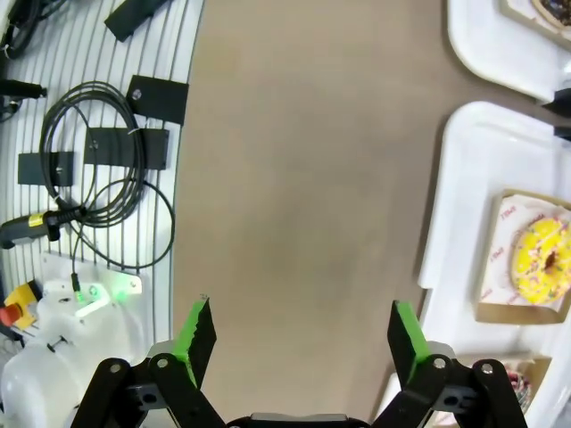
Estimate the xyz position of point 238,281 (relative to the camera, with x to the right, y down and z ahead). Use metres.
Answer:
(-0.048, 0.060, 0.317)

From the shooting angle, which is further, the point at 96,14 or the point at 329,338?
the point at 96,14

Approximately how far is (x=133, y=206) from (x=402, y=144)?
38.9cm

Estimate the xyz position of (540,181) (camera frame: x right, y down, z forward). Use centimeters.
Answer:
(26.8, -4.2, 26.7)

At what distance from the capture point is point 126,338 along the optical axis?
0.474 meters

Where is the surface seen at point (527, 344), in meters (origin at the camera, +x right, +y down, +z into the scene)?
(0.294, 0.151, 0.298)

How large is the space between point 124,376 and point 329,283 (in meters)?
0.244

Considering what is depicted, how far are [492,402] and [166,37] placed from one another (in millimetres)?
549

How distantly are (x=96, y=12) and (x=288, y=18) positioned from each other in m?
0.410

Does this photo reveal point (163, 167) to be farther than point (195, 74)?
Yes

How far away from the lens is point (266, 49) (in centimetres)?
28.0

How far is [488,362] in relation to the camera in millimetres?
85

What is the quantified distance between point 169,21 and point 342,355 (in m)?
0.527

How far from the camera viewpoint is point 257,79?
28.5cm

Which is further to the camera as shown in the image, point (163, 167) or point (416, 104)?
point (163, 167)

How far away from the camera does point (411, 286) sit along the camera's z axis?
0.994ft

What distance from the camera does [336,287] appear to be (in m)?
0.310

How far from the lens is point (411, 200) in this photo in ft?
0.951

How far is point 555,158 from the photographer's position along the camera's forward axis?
26.1cm

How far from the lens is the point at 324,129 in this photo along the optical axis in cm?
28.7

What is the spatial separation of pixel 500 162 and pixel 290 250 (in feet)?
0.748
